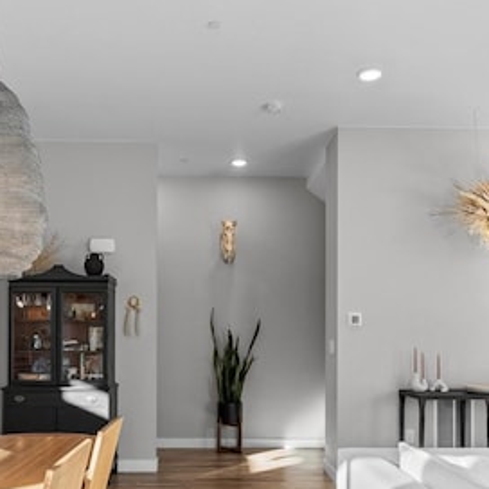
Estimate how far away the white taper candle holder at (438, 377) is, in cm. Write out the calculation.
Edge pixels: (440, 353), (435, 390)
Physical size: about 29.2 cm
Size in the image = sqrt((440 - 435)^2 + (390 - 353)^2) = 37 px
Focal length: about 590 px
Depth = focal length * physical size / size in the image = 590 * 29.2 / 37 = 465.6 cm
